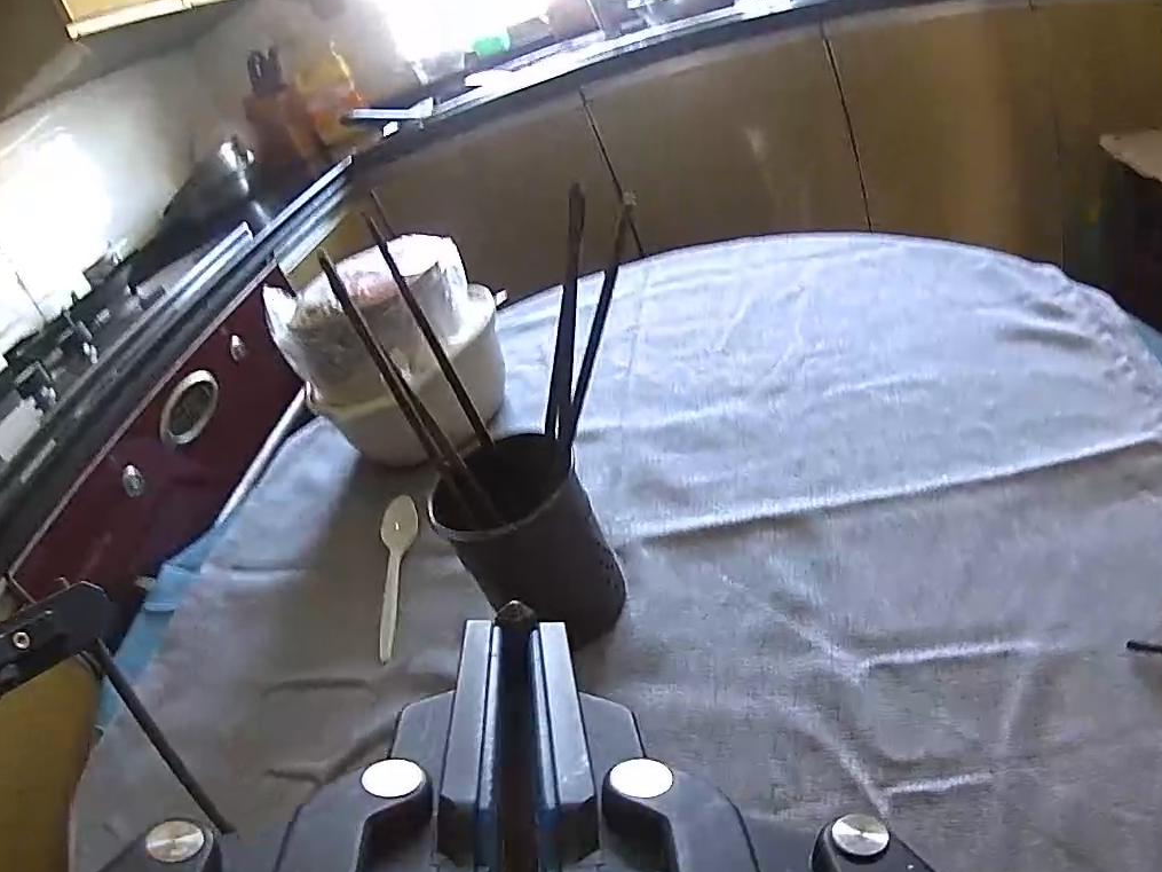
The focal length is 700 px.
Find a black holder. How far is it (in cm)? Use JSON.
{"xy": [553, 560], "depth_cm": 34.6}
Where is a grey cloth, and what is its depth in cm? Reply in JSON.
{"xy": [896, 488], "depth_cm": 36.9}
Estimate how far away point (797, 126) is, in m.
1.01
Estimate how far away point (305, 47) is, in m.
1.54
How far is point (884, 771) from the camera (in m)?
0.25
